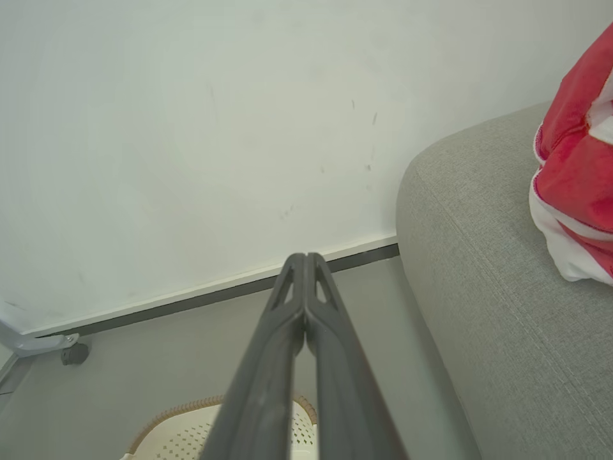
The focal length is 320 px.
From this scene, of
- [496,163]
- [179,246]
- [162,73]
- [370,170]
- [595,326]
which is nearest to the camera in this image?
[595,326]

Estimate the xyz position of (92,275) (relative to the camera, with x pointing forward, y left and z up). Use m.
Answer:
(0.820, 0.563, -0.120)

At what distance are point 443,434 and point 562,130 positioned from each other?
1.473ft

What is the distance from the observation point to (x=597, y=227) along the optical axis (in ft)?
0.58

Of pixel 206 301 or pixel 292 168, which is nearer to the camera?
pixel 292 168

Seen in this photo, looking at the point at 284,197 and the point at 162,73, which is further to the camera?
the point at 284,197

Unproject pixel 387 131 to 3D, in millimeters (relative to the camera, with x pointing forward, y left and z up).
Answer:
(599, -152, 186)

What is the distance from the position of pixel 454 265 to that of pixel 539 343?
0.12 metres

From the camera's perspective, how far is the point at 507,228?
278 mm

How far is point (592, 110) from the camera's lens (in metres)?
0.20

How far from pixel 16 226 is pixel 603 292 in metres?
1.03

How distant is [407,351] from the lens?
57.5 cm

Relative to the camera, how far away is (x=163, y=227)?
730 mm

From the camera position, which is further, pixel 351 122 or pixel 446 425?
pixel 351 122

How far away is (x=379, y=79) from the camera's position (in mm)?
551

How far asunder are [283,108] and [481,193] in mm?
384

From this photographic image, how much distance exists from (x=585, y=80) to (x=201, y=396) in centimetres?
76.6

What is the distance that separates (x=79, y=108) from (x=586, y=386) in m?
0.78

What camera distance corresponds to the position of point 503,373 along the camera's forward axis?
0.759 feet

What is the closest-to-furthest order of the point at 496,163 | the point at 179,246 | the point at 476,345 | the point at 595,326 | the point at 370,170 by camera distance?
the point at 595,326, the point at 476,345, the point at 496,163, the point at 370,170, the point at 179,246

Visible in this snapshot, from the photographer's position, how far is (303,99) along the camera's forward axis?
0.57 metres

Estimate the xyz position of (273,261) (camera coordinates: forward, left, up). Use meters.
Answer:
(0.785, 0.084, -0.080)

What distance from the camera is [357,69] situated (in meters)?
0.55
